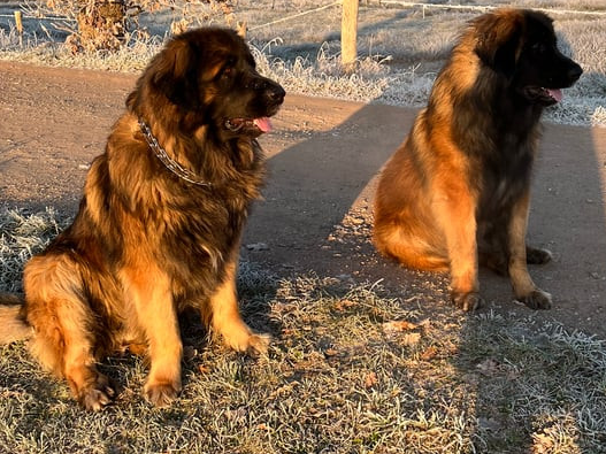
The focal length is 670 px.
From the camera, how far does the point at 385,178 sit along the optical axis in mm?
5265

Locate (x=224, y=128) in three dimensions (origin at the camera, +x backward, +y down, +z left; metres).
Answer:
(-3.37, -0.50, 0.39)

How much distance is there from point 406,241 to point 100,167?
239 centimetres

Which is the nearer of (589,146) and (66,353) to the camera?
(66,353)

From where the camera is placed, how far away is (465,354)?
12.5ft

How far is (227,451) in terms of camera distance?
3.08m

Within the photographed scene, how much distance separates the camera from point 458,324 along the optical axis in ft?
13.7

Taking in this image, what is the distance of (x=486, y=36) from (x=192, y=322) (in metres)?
2.58

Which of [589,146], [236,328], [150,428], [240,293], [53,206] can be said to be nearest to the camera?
[150,428]

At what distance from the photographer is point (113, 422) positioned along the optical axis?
3299 millimetres

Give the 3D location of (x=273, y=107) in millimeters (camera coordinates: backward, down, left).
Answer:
(-3298, -589, 146)

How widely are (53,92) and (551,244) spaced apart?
832cm

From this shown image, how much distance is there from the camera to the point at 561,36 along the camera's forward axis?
18.6m

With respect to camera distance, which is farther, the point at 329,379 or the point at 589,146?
the point at 589,146

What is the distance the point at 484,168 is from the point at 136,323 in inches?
93.4

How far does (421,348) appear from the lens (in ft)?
12.7

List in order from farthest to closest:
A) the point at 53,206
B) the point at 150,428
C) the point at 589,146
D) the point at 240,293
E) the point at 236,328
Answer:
the point at 589,146 > the point at 53,206 > the point at 240,293 > the point at 236,328 > the point at 150,428

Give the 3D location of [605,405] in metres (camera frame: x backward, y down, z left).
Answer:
(-3.31, 0.90, -1.52)

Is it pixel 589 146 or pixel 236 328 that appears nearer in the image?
pixel 236 328

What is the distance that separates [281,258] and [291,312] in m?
1.10

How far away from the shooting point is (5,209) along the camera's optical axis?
5.92 meters

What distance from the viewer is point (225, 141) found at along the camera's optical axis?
3415 mm

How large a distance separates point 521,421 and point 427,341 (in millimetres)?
857
